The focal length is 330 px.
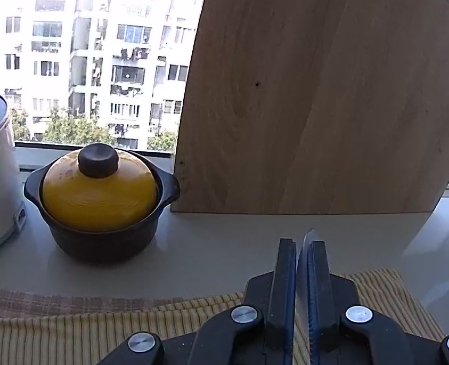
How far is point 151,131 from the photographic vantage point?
535mm

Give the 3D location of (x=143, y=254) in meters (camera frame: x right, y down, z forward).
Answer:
(-0.108, 0.093, 0.416)

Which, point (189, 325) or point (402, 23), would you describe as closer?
point (189, 325)

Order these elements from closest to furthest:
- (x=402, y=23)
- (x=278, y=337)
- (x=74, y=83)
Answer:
1. (x=278, y=337)
2. (x=402, y=23)
3. (x=74, y=83)

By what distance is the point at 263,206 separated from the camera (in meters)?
0.516

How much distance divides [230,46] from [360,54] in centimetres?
17.9

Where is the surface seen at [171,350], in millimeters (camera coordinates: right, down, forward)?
(-15, 42, 75)

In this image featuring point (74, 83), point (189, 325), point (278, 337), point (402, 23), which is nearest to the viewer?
point (278, 337)

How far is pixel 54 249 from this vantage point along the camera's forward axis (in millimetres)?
384

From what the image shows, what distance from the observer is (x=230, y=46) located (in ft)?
1.210

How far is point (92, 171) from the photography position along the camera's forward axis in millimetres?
351

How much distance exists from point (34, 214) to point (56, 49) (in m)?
0.239

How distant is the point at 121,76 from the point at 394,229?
21.39 inches

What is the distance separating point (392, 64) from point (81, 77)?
1.545 feet

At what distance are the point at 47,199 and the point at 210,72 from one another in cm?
24.7

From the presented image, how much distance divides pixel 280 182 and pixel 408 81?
0.841ft

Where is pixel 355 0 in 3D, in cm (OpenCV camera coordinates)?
(15.7, -23.5, 35.0)

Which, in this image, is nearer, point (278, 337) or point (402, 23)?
point (278, 337)

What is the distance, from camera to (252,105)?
417mm

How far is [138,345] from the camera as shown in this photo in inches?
2.82

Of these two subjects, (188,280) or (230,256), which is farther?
(230,256)

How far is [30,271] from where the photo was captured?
1.139ft

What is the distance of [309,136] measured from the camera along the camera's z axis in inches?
17.98
